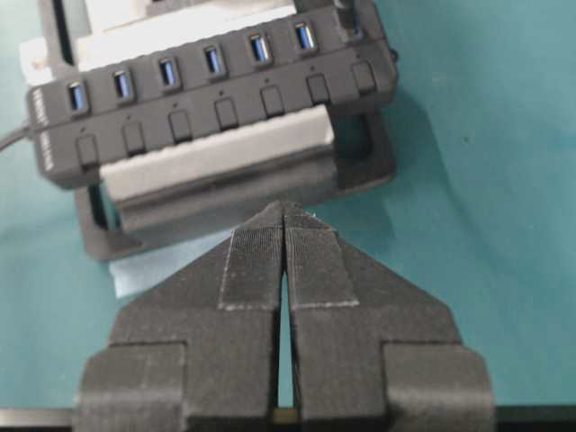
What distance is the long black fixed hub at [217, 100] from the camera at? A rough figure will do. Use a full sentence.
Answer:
From where the picture was taken, the long black fixed hub at [217, 100] is about 0.25m away.
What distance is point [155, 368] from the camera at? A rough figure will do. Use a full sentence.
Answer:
From where the picture was taken, point [155, 368] is about 0.08m away.
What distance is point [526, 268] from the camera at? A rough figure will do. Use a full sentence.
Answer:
From where the picture was taken, point [526, 268] is about 0.28m away.
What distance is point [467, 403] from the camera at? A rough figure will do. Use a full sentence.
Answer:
From where the picture was taken, point [467, 403] is about 0.08m away.
